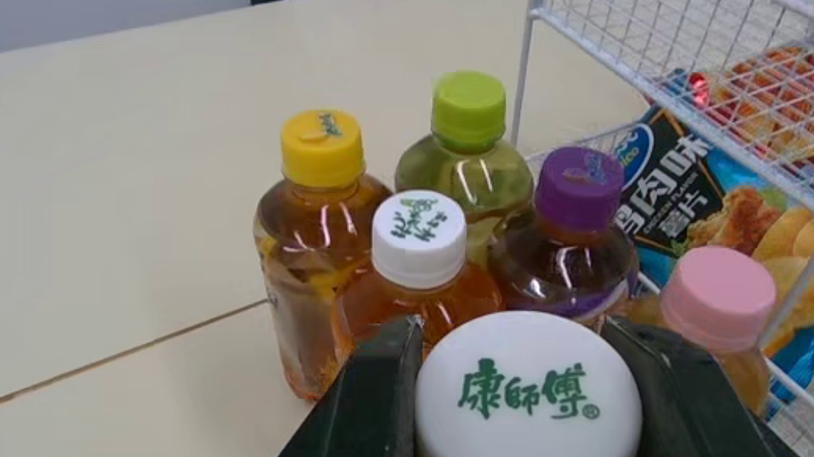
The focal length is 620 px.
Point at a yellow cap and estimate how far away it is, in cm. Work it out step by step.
Location: (321, 140)
Edges: (281, 151), (361, 145)
Apparent size = sqrt((361 - 281)**2 + (151 - 145)**2) = 80 px
Actual size ~ 2.8 cm
Distance = focal length * actual size / apparent size = 620 * 2.8 / 80 = 21.7 cm
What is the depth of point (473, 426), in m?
0.078
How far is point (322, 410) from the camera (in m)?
0.070
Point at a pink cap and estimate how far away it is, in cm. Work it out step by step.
Location: (718, 296)
Edges: (672, 275), (765, 321)
Apparent size = sqrt((765 - 672)**2 + (321 - 275)**2) = 104 px
Actual size ~ 2.8 cm
Distance = focal length * actual size / apparent size = 620 * 2.8 / 104 = 16.7 cm
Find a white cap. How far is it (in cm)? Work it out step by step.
Location: (527, 410)
Edges: (417, 435), (638, 435)
Apparent size = 638 - 417 = 221 px
Actual size ~ 2.8 cm
Distance = focal length * actual size / apparent size = 620 * 2.8 / 221 = 7.9 cm
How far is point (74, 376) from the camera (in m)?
0.326
